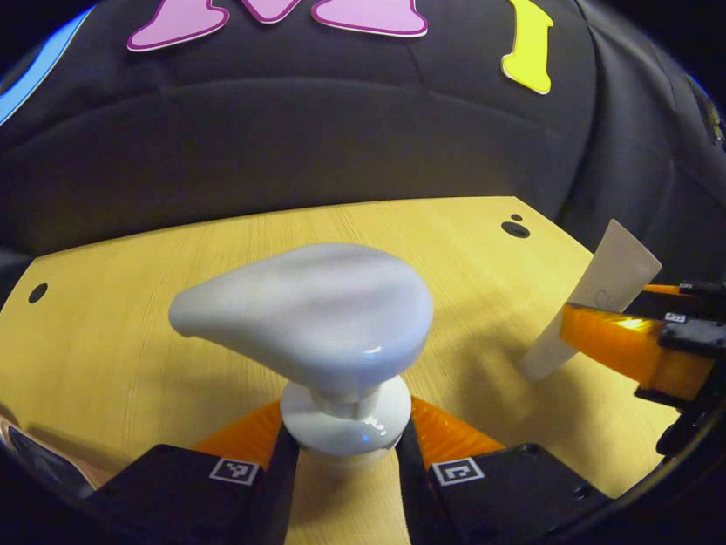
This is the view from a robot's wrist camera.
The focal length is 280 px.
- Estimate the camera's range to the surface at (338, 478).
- 14.7 centimeters
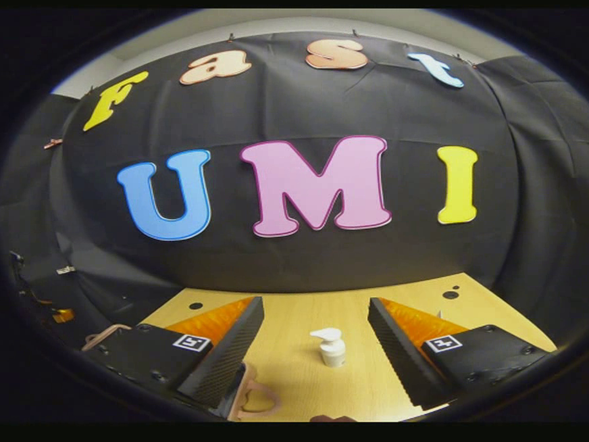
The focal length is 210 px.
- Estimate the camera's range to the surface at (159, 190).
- 51.6 centimeters
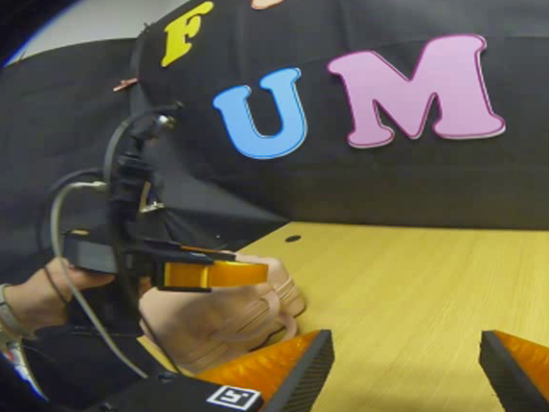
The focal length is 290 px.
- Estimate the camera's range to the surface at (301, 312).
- 55.7 centimeters
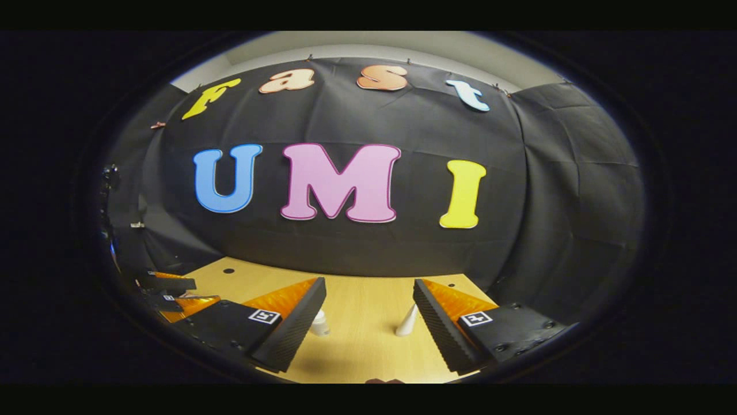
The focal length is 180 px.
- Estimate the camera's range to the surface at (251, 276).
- 53.6 centimeters
